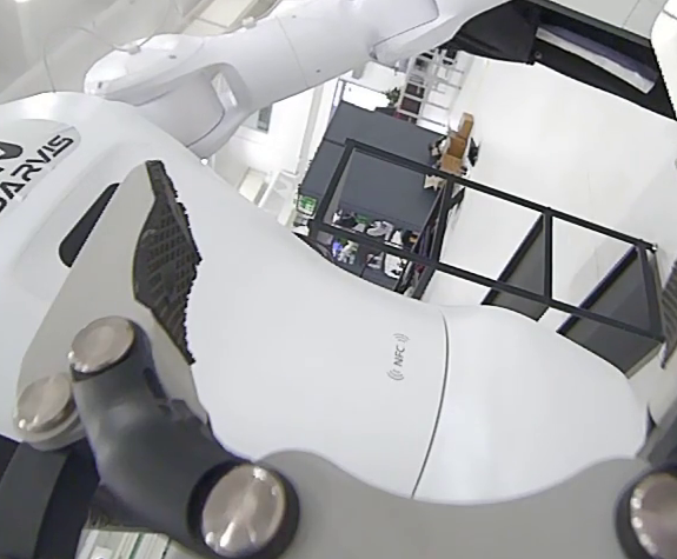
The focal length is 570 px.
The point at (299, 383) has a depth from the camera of 17.1 in.
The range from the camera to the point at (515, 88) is 183.0 in.
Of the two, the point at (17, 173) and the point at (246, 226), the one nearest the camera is the point at (17, 173).
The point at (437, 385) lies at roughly 17.7 in from the camera.
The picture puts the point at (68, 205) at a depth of 15.4 in.
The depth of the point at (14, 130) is 16.3 in.
